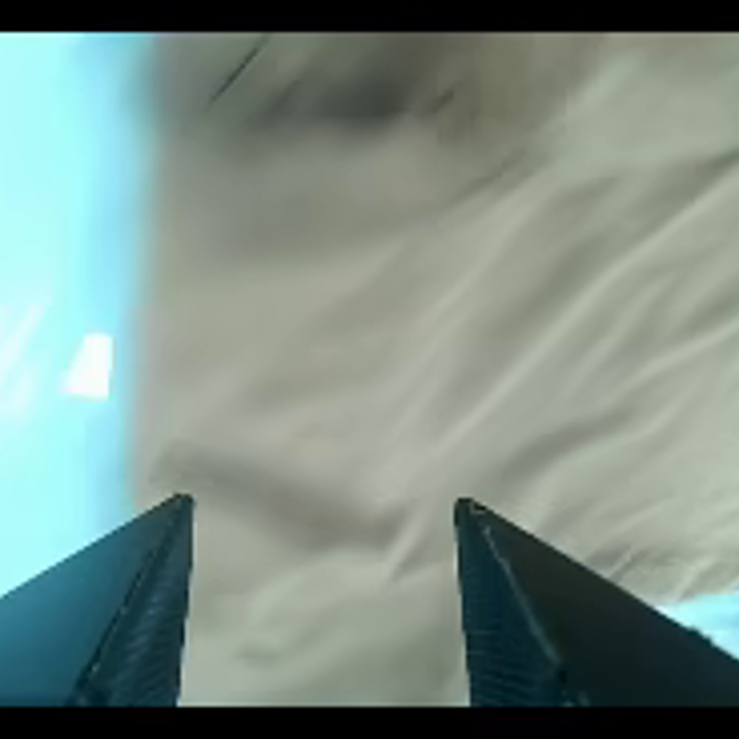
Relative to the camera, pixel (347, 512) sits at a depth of 297 millimetres.
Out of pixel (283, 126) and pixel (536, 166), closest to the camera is pixel (283, 126).
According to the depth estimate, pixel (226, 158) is 200 millimetres from the camera.
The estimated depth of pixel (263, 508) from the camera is 275 millimetres.
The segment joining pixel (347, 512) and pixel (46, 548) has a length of 93 millimetres.
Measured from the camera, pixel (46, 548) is 242 millimetres away.
